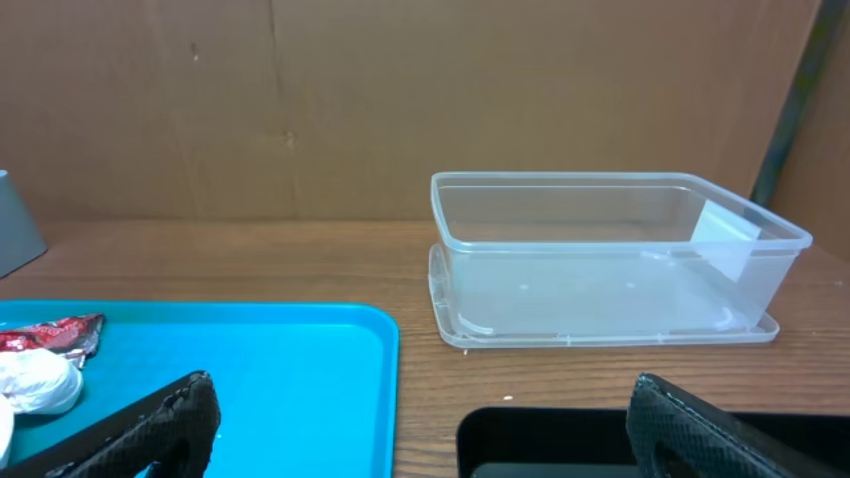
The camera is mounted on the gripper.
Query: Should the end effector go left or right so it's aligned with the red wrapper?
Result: For the red wrapper, it's left.
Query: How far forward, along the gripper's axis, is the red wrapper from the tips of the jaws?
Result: That'd be 8.6 inches.
